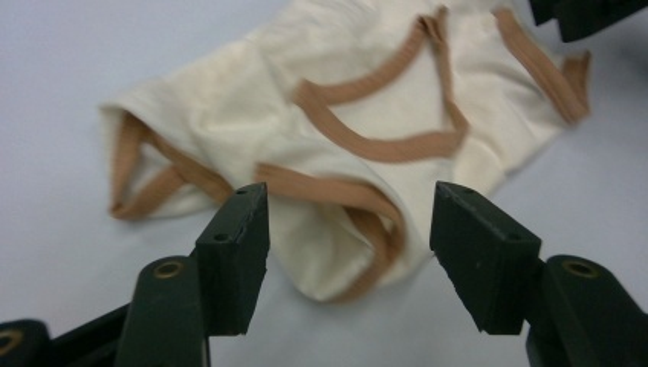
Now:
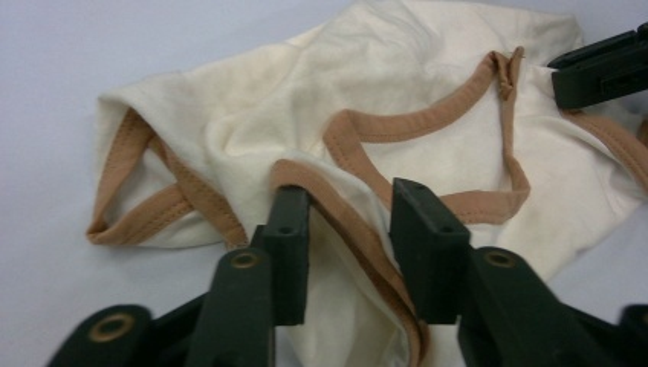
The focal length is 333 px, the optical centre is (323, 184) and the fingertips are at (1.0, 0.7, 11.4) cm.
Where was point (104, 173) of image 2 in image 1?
[114, 166]
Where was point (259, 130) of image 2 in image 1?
[231, 112]
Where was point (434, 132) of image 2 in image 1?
[382, 91]
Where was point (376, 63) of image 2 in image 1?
[316, 43]
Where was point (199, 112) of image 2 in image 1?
[180, 106]
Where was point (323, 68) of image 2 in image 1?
[272, 54]
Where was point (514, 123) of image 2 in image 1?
[451, 71]
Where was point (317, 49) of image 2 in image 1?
[266, 40]
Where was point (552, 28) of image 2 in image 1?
out of view
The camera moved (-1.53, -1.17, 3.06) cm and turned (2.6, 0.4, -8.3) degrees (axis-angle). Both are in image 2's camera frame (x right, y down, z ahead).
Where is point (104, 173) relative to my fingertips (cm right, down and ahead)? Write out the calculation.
Match in image 1: (114, 166)
Lens distortion: small
With the camera's turn undone = (114, 166) rotated by (-2.6, -0.4, 8.3) degrees = (115, 151)
Parallax in y = 151 − 173 = -22 px
Pixels from centre = 151 − 184 = -33 px
Depth = (focal length × move down − pixels from centre × move ahead) / parallax = (333 × (-1.17) − (-33) × 3.06) / (-22) = (-389.61 − (-100.98)) / (-22) = -288.63 / (-22) = 13.1 cm
Right of the camera = (x − centre x) × depth / focal length = (104 − 323) × 13.1 / 333 = -8.6 cm
Down from the camera = (y − centre y) × depth / focal length = (173 − 184) × 13.1 / 333 = -0.4 cm
Offset = (right, down, depth) − fingertips = (-8.6, -0.4, 13.1) − (1.0, 0.7, 11.4) = (-9.6, -1.1, 1.7) cm
Is that point where the fingertips would close? no
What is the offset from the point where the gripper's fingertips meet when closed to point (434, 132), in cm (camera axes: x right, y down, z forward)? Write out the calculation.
Match in image 1: (382, 91)
Lens distortion: small
With the camera's turn undone = (382, 91) rotated by (-2.6, -0.4, 8.3) degrees = (391, 116)
Parallax in x = 391 − 434 = -43 px
Pixels from centre = 391 − 323 = 68 px
Depth = (focal length × move right − pixels from centre × move ahead) / parallax = (333 × (-1.53) − 68 × 3.06) / (-43) = (-509.49 − 208.08) / (-43) = -717.57 / (-43) = 16.7 cm
Right of the camera = (x − centre x) × depth / focal length = (434 − 323) × 16.7 / 333 = 5.6 cm
Down from the camera = (y − centre y) × depth / focal length = (132 − 184) × 16.7 / 333 = -2.6 cm
Offset = (right, down, depth) − fingertips = (5.6, -2.6, 16.7) − (1.0, 0.7, 11.4) = (4.6, -3.3, 5.3) cm
Is that point where the fingertips would close? no
